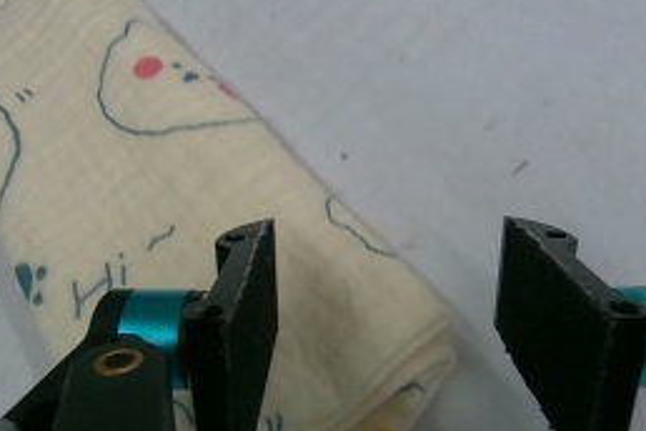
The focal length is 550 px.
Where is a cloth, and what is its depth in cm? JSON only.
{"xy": [123, 159], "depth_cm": 14.2}
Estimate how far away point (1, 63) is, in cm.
17.7
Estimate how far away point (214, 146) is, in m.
0.128
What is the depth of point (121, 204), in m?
0.133
